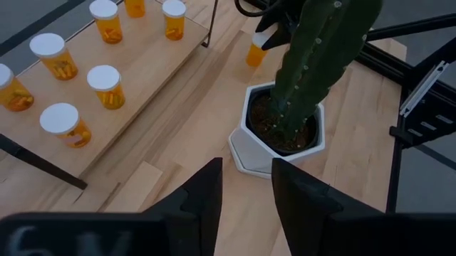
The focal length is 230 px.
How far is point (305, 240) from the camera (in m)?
0.073
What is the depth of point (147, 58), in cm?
45.6
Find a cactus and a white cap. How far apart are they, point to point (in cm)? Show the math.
Cactus: at (336, 21), depth: about 19.1 cm
White cap: at (59, 118), depth: about 30.3 cm
Gap across the image: about 32.4 cm
Depth gap = 30.3 - 19.1 = 11.2 cm
Distance = sqrt(gap across the image^2 + depth gap^2) = sqrt(32.4^2 + 11.2^2) = 34.3 cm
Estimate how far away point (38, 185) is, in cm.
35.9
